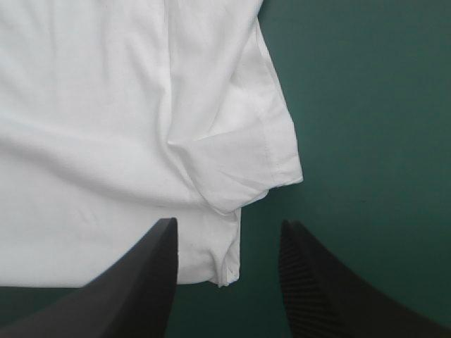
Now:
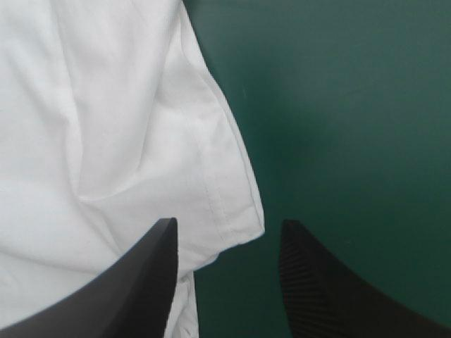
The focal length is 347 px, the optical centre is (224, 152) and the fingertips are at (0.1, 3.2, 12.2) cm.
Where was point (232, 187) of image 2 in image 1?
[282, 140]
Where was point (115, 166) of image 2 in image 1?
[198, 121]
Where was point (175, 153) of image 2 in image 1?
[238, 118]
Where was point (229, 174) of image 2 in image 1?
[280, 131]
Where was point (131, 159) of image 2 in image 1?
[208, 118]
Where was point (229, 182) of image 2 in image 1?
[280, 136]
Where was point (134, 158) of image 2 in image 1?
[210, 118]
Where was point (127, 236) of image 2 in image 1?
[202, 170]
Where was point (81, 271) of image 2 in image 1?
[155, 206]
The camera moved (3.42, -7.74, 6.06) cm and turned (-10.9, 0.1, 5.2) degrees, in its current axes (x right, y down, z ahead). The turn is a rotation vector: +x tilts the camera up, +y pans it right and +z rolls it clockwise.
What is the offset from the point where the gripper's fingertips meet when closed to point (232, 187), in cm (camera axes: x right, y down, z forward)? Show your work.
Same point in image 1: (282, 140)
Lens distortion: small
Corrected for the turn = (282, 140) rotated by (10.9, -0.1, -5.2) degrees = (278, 67)
Shift in y = 67 - 187 = -120 px
Pixels from centre = 67 - 152 = -85 px
Depth = (focal length × move down - pixels from centre × move ahead) / shift = (347 × (-7.74) - (-85) × 6.06) / (-120) = (-2685.78 - (-515.1)) / (-120) = -2170.68 / (-120) = 18.1 cm
Right of the camera = (x - centre x) × depth / focal length = (232 - 224) × 18.1 / 347 = 0.4 cm
Down from the camera = (y - centre y) × depth / focal length = (187 - 152) × 18.1 / 347 = 1.8 cm
From the fingertips = (right, down, depth) - fingertips = (0.4, 1.8, 18.1) - (0.1, 3.2, 12.2) = (0.3, -1.4, 5.9) cm
If I closed now, would that point be between the fingertips? no
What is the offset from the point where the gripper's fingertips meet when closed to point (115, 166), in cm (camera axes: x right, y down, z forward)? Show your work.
Same point in image 1: (198, 121)
Lens distortion: small
Corrected for the turn = (198, 121) rotated by (10.9, -0.1, -5.2) degrees = (191, 55)
Shift in y = 55 - 166 = -111 px
Pixels from centre = 55 - 152 = -97 px
Depth = (focal length × move down - pixels from centre × move ahead) / shift = (347 × (-7.74) - (-97) × 6.06) / (-111) = (-2685.78 - (-587.82)) / (-111) = -2097.96 / (-111) = 18.9 cm
Right of the camera = (x - centre x) × depth / focal length = (115 - 224) × 18.9 / 347 = -5.9 cm
Down from the camera = (y - centre y) × depth / focal length = (166 - 152) × 18.9 / 347 = 0.8 cm
From the fingertips = (right, down, depth) - fingertips = (-5.9, 0.8, 18.9) - (0.1, 3.2, 12.2) = (-6.0, -2.4, 6.7) cm
If I closed now, would that point be between the fingertips? no
